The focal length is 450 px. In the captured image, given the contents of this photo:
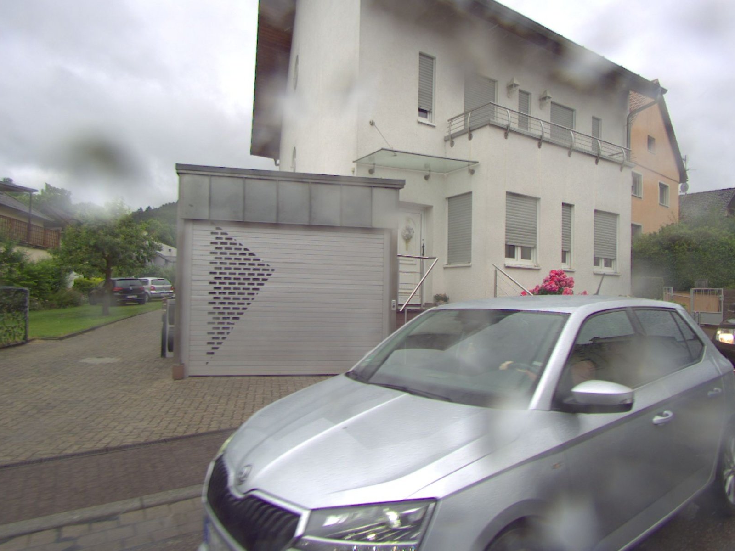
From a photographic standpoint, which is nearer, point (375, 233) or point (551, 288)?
point (375, 233)

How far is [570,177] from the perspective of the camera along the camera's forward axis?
1070 centimetres

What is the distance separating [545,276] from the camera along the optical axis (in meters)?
8.74

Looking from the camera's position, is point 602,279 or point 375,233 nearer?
point 375,233

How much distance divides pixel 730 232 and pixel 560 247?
13.5 meters

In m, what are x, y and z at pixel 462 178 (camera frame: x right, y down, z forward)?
(2.01, -1.97, 9.65)

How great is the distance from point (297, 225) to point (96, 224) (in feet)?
36.4

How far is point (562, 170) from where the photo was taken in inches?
417

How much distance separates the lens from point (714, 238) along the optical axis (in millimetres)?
16772

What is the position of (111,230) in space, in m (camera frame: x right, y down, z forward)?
(-8.93, -1.51, 15.44)

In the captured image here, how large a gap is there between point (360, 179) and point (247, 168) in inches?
73.4

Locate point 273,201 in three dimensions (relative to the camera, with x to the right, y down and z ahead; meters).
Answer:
(-1.53, -1.16, 7.31)

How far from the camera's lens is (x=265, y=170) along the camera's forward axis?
23.7 ft

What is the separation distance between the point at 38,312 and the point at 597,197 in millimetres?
16516

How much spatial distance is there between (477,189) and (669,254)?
1219 cm

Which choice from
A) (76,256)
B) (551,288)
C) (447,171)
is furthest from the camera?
(76,256)

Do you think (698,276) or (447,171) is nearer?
(447,171)

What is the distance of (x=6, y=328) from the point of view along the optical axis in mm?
9685

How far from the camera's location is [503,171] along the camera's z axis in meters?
9.45

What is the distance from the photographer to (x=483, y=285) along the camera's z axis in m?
9.16

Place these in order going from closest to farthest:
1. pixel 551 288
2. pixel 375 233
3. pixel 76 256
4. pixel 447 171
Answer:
pixel 375 233, pixel 551 288, pixel 447 171, pixel 76 256

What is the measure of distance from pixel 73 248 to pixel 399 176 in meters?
13.0

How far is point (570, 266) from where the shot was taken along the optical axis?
35.2 feet
